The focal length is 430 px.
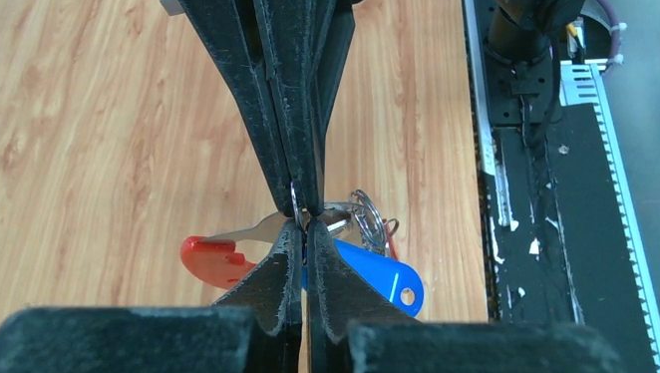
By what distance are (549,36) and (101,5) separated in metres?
0.58

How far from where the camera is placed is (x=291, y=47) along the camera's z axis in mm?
110

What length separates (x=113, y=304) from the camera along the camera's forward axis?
0.43 m

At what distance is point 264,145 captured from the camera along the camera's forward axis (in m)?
0.12

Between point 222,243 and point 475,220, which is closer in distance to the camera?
point 222,243

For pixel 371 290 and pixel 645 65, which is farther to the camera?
pixel 645 65

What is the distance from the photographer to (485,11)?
50.7 centimetres

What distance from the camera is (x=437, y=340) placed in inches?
1.34

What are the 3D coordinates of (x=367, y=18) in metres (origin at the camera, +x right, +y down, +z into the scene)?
(0.046, -0.207, 0.530)

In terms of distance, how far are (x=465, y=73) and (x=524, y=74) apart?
0.06 meters

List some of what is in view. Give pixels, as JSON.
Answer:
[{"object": "blue key", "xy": [379, 279]}]

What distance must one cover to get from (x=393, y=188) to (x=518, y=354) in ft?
1.37

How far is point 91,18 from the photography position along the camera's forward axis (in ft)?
1.92

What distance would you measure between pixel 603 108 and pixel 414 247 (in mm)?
246

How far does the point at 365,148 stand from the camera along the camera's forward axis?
46.8 cm

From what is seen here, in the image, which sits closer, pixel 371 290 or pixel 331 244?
pixel 371 290

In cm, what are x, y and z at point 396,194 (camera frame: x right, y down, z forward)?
(6.7, 0.8, 44.6)

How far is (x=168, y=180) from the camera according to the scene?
48.0 centimetres
